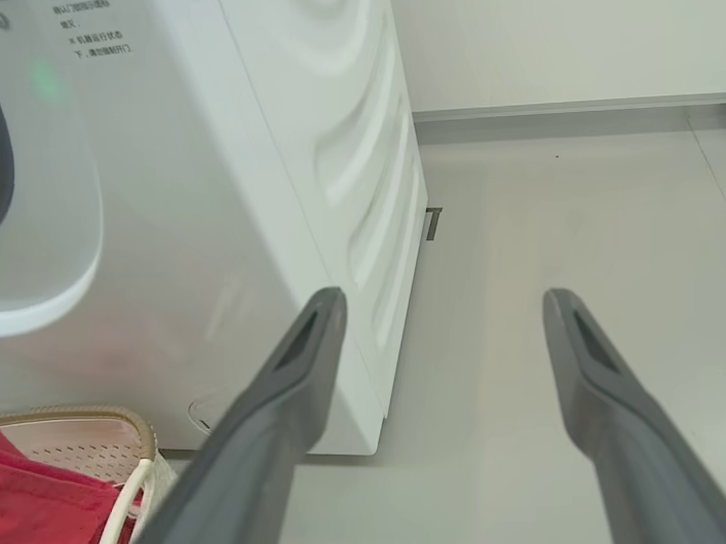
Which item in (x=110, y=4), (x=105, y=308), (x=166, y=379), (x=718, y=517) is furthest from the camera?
(x=166, y=379)

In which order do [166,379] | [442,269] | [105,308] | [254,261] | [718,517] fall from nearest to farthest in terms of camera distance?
[718,517]
[254,261]
[105,308]
[166,379]
[442,269]

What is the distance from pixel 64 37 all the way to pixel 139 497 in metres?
0.351

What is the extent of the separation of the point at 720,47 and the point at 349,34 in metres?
0.614

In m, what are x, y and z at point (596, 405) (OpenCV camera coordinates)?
(0.037, 0.022, 0.077)

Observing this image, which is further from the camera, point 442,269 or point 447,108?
point 447,108

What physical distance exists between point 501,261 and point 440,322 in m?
0.142

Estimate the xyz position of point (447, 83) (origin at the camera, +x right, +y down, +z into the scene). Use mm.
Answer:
(140, -319, 865)

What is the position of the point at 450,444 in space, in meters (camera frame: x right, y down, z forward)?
(0.089, 0.182, 0.518)

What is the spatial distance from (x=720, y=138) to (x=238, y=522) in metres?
0.992

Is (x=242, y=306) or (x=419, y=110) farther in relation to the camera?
(x=419, y=110)

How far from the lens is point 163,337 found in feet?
1.304

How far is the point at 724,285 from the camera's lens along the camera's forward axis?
57.6 centimetres

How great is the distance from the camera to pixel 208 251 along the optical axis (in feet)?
1.062

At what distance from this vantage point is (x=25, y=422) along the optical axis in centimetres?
48.5

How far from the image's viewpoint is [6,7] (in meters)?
0.261

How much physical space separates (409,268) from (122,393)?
36.2 centimetres

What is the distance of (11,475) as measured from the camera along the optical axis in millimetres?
347

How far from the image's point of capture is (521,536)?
1.410ft

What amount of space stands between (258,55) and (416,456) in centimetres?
39.6

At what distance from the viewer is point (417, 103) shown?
901 millimetres

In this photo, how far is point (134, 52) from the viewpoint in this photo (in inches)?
9.66

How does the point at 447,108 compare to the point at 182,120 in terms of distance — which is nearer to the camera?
the point at 182,120
